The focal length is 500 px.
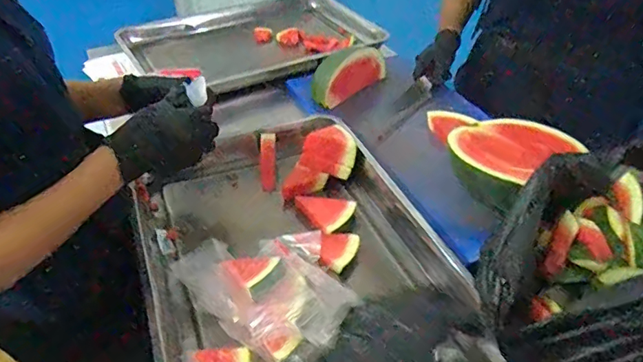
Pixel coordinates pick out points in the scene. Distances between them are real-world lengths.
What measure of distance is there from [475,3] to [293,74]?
44.9 cm

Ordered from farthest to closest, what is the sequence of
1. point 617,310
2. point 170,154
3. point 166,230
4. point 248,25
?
point 248,25, point 166,230, point 170,154, point 617,310

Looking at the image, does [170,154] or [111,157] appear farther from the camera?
[170,154]

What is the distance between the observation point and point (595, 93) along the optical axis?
1077 mm

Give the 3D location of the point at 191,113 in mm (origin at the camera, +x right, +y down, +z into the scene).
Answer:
(-174, -91, 671)

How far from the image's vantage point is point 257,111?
3.629 feet

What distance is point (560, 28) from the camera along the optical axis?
3.587 feet

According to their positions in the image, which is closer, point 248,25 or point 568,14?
point 568,14

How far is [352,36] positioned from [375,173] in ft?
1.849

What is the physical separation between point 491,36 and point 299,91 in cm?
46.7

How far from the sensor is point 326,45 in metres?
1.308

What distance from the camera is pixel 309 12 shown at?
1.480 m

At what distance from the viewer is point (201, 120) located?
68.4cm

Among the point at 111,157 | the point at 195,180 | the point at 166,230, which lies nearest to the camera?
the point at 111,157

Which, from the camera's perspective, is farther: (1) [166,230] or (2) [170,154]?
(1) [166,230]

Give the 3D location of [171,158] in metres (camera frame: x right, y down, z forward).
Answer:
(-0.204, -0.030, 0.682)

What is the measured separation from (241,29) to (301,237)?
0.849m

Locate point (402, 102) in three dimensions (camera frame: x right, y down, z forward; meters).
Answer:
(0.166, -0.161, 1.028)

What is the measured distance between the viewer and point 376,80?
3.559 ft

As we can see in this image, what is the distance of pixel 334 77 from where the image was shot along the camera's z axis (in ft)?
3.288

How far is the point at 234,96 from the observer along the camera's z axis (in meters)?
1.122

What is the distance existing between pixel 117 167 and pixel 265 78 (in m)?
0.564

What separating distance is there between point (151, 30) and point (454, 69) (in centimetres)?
77.6
